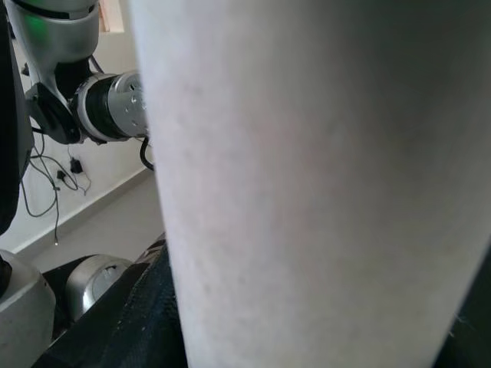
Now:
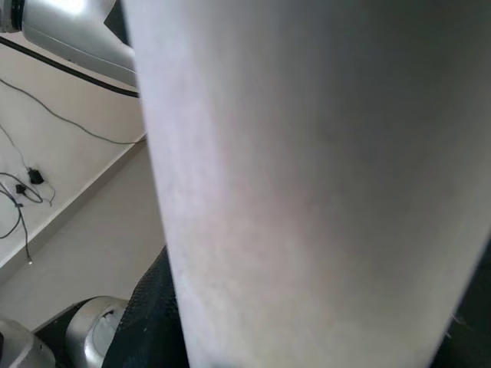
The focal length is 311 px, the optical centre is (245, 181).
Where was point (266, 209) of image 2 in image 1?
out of view
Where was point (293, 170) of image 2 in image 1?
out of view
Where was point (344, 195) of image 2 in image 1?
out of view
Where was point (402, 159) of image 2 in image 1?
out of view
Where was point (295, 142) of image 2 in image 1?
out of view
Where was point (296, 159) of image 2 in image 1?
out of view
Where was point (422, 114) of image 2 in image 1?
out of view
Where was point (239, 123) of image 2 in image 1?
out of view
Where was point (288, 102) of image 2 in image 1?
out of view
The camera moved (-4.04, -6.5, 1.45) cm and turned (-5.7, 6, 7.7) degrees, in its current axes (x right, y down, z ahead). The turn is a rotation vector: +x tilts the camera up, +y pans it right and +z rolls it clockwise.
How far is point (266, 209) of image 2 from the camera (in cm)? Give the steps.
Same point in image 1: out of view, so can't triangulate
Depth: about 4.8 cm
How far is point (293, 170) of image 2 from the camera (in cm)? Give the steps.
Same point in image 1: out of view, so can't triangulate
Depth: about 4.5 cm
